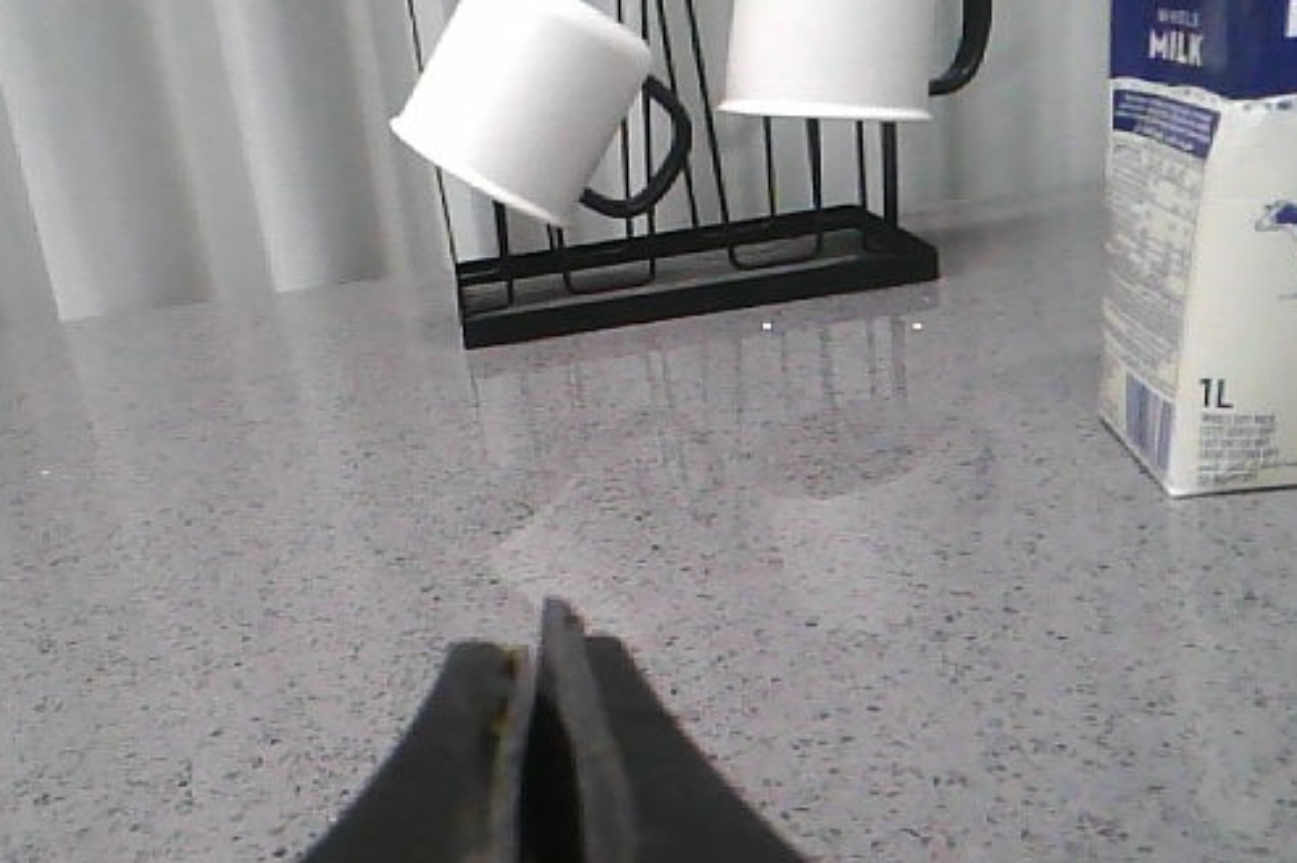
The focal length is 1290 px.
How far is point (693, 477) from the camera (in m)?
0.43
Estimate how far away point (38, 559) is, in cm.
43.8
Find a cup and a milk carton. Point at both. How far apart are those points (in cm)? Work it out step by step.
Cup: pixel (524, 90), depth: about 53.9 cm
Milk carton: pixel (1240, 103), depth: about 32.7 cm
Gap across the image: about 19.0 cm
Depth gap = 53.9 - 32.7 = 21.2 cm
Total distance = sqrt(gap across the image^2 + depth gap^2) = sqrt(19.0^2 + 21.2^2) = 28.5 cm
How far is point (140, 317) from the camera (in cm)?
78.2
